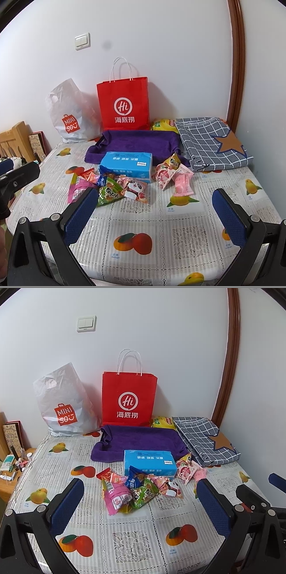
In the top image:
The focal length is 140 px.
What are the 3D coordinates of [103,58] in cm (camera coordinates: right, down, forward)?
(-20.4, -42.2, 56.8)

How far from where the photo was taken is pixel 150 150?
0.54 m

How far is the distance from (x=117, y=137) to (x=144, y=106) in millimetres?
196

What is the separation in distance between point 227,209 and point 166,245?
0.736ft

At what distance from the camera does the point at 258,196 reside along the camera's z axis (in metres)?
0.27

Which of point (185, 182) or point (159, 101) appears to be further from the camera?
point (159, 101)

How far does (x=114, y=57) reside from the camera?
565mm

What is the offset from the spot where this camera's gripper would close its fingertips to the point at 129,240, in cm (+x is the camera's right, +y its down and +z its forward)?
(-4.6, 16.6, 11.0)

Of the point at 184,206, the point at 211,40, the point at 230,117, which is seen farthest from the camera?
the point at 230,117

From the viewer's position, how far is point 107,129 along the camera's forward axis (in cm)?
65.9

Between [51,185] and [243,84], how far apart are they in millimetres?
965

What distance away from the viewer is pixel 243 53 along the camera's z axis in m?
0.42

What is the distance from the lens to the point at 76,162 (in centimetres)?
50.0

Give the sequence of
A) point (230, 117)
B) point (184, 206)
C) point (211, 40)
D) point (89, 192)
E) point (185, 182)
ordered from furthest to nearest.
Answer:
point (230, 117) > point (211, 40) > point (185, 182) > point (184, 206) > point (89, 192)

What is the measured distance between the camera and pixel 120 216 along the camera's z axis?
0.955ft

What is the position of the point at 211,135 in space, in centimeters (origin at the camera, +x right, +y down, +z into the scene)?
(30.4, -3.5, 55.6)

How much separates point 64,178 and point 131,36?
67.6 centimetres

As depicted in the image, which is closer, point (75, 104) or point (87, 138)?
point (75, 104)

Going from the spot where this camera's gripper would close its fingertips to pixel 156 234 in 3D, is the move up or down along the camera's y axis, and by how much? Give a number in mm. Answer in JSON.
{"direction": "down", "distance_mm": 155}

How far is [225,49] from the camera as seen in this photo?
48.1 centimetres

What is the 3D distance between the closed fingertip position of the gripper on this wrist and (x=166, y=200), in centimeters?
23.5

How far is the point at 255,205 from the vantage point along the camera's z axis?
251 millimetres

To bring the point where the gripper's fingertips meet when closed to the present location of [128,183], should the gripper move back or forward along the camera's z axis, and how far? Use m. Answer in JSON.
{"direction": "forward", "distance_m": 0.186}

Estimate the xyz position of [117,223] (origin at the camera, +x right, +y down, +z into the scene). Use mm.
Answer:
(-65, 187, 276)

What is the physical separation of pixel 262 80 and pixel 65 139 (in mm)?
990

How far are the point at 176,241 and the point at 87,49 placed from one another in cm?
84.1

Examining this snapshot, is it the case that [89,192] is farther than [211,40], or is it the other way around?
[211,40]
